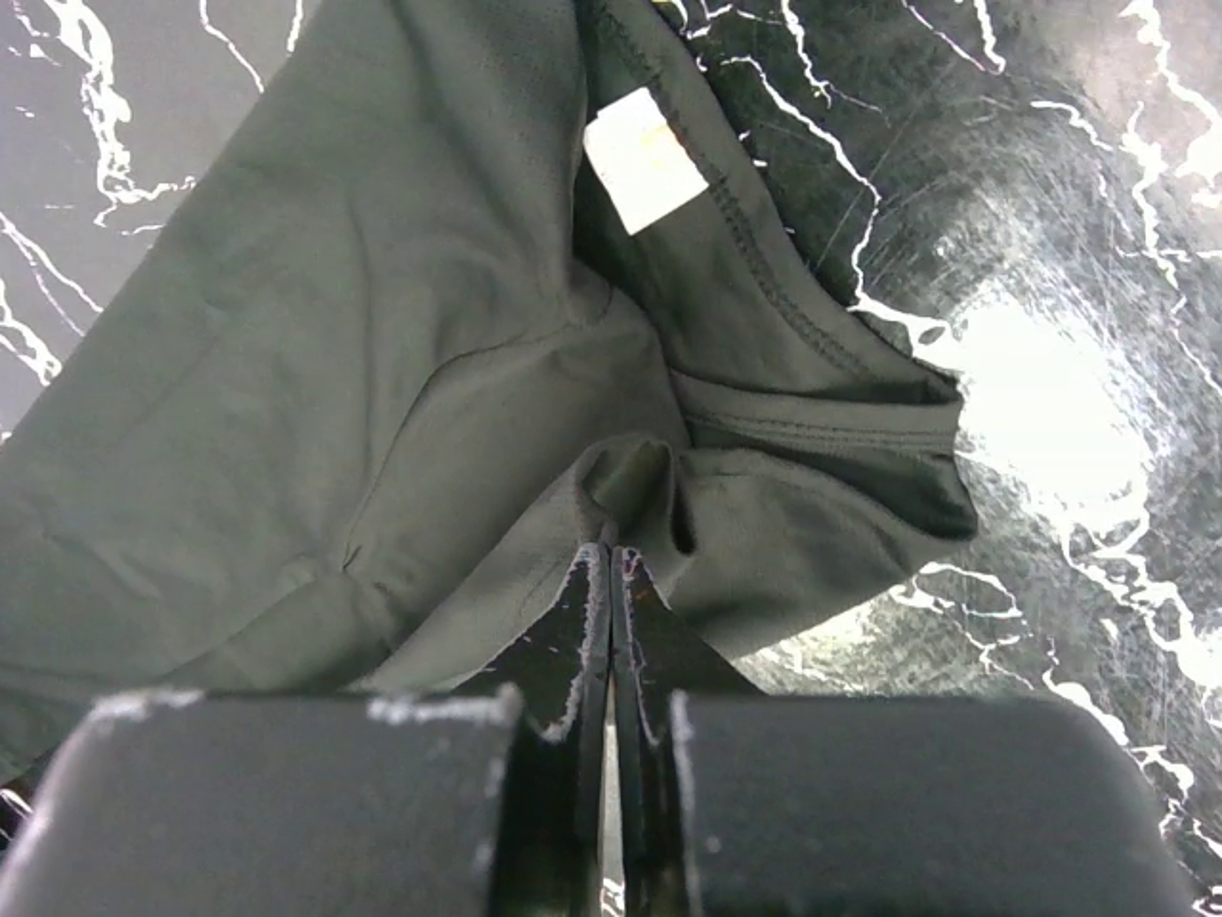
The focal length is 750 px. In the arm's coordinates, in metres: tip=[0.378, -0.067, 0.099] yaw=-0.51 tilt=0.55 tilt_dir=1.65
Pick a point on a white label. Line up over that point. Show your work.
White label: pixel (642, 163)
Where the gripper would land: (703, 422)
Error right in the image ≈ -0.018 m
Error up in the image ≈ 0.071 m
Image right, in the arm's axes = (cos(yaw), sin(yaw)) = (cos(-0.51), sin(-0.51)) = (0.873, -0.488)
Image up, in the arm's axes = (-sin(yaw), cos(yaw)) = (0.488, 0.873)
Move = error right × image right + error up × image up = -0.018 × (0.873, -0.488) + 0.071 × (0.488, 0.873) = (0.019, 0.071) m
Target = tip + move = (0.378, -0.067) + (0.019, 0.071) = (0.397, 0.004) m
Length of the move = √(0.019² + 0.071²) = 0.073 m
Lined up before moving (within 0.02 m)? 0.073 ≥ 0.02, so no
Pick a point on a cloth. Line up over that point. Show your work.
Cloth: pixel (396, 371)
Where the gripper would land: (703, 422)
Error right in the image ≈ -0.103 m
Error up in the image ≈ 0.006 m
Image right, in the arm's axes = (cos(yaw), sin(yaw)) = (cos(-0.51), sin(-0.51)) = (0.873, -0.488)
Image up, in the arm's axes = (-sin(yaw), cos(yaw)) = (0.488, 0.873)
Move = error right × image right + error up × image up = -0.103 × (0.873, -0.488) + 0.006 × (0.488, 0.873) = (-0.087, 0.056) m
Target = tip + move = (0.378, -0.067) + (-0.087, 0.056) = (0.291, -0.011) m
Length of the move = √((-0.087)² + 0.056²) = 0.103 m
Lined up before moving (within 0.02 m)? 0.103 ≥ 0.02, so no
